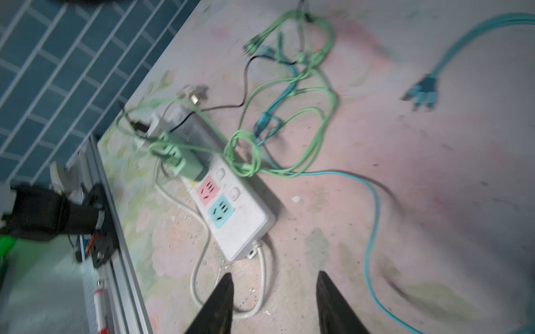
[INFO] fingertips → the white power strip at (245, 228): 0.153m.
